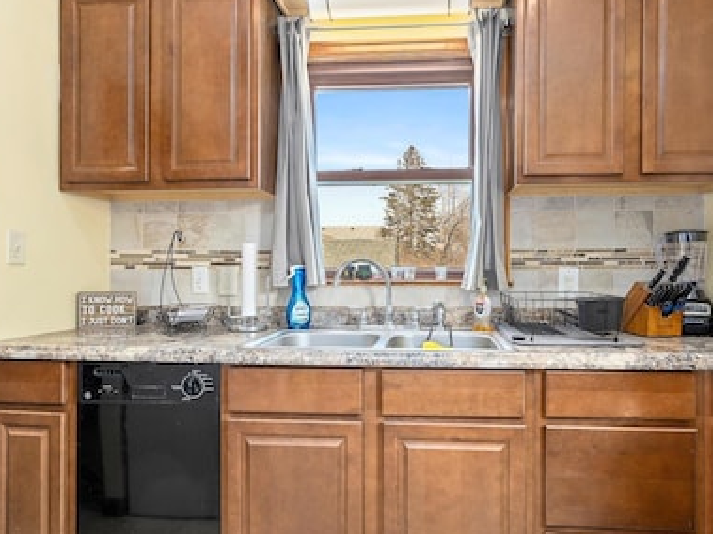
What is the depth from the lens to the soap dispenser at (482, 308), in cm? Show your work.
Edge pixels: (482, 284), (482, 332)
Physical span across the line of sight ≈ 20.4 cm
Apparent span = 332 - 284 = 48 px
Focal length ≈ 530 px
Depth = focal length · physical span / apparent span = 530 · 20.4 / 48 = 225.2 cm
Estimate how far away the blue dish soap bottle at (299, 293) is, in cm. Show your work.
Edge pixels: (298, 265), (298, 329)
Physical span across the line of sight ≈ 28.1 cm
Apparent span = 329 - 265 = 64 px
Depth = focal length · physical span / apparent span = 530 · 28.1 / 64 = 232.7 cm
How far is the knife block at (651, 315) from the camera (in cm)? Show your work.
Edge pixels: (623, 309), (682, 309)
Physical span across the line of sight ≈ 22.8 cm
Apparent span = 682 - 623 = 59 px
Depth = focal length · physical span / apparent span = 530 · 22.8 / 59 = 204.8 cm
